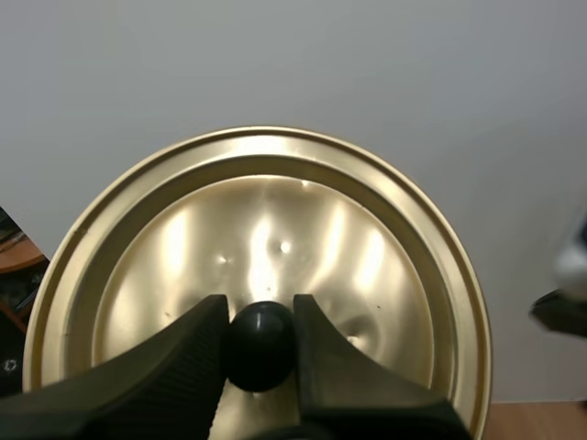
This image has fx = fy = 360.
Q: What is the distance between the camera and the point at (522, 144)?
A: 30.3 centimeters.
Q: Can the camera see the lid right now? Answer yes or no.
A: Yes.
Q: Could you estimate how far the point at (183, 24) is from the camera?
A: 26.5 centimeters.
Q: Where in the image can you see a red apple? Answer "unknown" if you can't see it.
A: unknown
